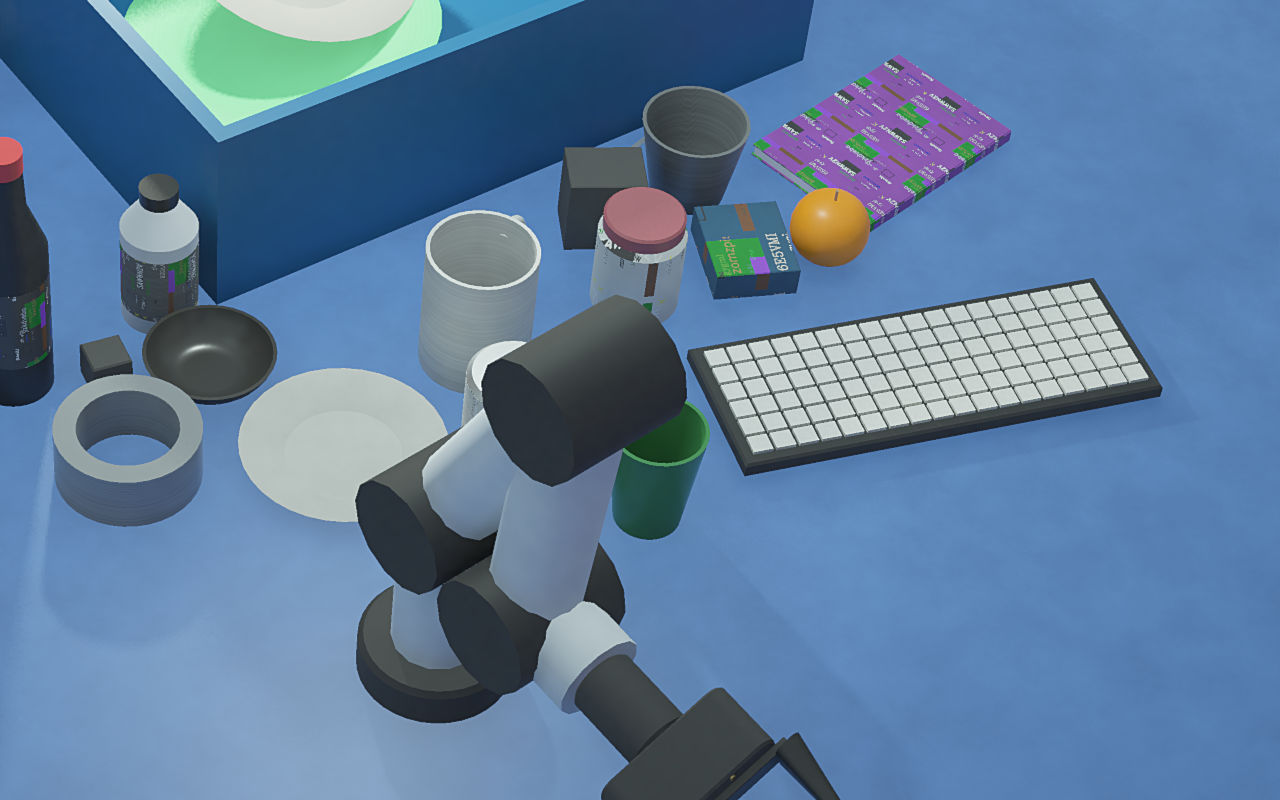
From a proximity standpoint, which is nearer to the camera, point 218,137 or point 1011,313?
point 218,137

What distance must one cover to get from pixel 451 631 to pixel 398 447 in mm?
308

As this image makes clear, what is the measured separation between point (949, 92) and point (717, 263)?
332mm

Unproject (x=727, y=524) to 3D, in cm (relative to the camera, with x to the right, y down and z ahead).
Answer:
(6.6, 9.4, 231.4)

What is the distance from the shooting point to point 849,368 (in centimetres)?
242.0

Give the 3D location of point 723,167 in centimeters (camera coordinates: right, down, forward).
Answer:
(6.8, -19.0, 250.8)

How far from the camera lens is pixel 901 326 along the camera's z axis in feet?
8.068

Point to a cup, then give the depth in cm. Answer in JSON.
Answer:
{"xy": [659, 475], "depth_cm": 223.0}

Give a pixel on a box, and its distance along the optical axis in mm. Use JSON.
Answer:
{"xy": [594, 188], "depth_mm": 2459}

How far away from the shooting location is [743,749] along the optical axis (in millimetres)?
1962

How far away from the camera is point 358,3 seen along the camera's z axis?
258.7 centimetres

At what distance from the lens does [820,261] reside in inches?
98.36

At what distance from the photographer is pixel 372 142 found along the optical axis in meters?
2.410

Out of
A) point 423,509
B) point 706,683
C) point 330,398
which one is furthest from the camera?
point 330,398

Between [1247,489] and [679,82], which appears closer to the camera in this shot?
[1247,489]

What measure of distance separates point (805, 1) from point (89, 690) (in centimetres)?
91.3

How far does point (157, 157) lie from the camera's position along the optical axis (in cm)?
240.2

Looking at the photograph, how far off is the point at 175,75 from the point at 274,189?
0.377 ft

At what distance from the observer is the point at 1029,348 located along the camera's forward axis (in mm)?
2457
